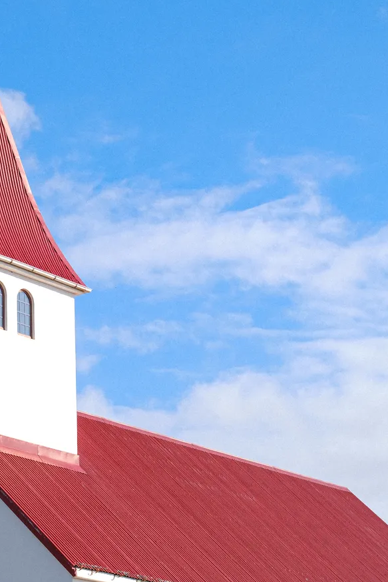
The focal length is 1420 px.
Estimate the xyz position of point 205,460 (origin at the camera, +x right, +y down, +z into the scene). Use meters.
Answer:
(0.28, 4.03, 33.82)

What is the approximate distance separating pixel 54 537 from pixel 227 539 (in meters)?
7.29

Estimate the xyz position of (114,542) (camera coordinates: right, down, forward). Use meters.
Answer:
(-1.34, 4.25, 23.99)

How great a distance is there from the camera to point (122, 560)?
76.5 feet

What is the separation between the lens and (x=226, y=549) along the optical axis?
92.4 feet

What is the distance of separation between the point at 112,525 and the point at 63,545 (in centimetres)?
274

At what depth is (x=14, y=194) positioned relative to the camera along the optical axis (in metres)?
26.9

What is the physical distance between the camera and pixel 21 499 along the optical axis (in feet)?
74.5

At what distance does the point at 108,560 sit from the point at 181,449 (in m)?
10.6

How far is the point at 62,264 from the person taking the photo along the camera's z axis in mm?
26831

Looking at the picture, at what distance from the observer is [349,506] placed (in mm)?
38836

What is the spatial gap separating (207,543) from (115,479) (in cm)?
218

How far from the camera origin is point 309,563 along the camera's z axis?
3127cm

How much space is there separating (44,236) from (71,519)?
234 inches

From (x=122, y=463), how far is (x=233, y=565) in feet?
10.3

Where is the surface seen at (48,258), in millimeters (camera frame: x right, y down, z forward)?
(-2732, -621, 26596)

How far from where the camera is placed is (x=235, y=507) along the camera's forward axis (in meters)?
31.7

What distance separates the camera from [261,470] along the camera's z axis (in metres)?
36.5

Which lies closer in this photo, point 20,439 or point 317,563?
point 20,439

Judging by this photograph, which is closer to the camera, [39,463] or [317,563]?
[39,463]

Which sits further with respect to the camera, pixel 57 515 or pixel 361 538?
pixel 361 538
